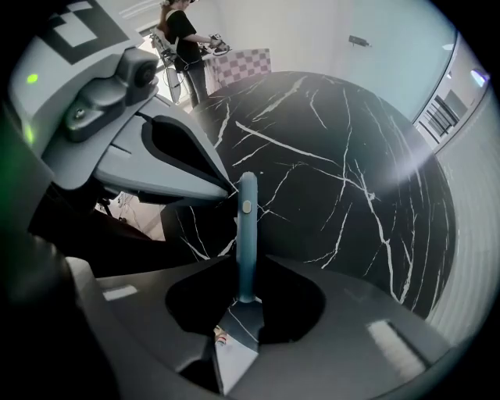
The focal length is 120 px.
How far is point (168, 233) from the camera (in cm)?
13.6
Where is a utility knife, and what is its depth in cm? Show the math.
Location: (247, 233)
Opposite edges: (236, 237), (257, 237)
Size in pixels = 257 - 236 = 21 px
Real size ~ 1.8 cm
Distance from the camera = focal length * real size / size in pixels = 120 * 1.8 / 21 = 10.3 cm
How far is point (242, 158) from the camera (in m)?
0.165
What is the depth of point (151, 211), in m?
1.024
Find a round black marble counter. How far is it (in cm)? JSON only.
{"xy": [352, 172], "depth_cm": 13.4}
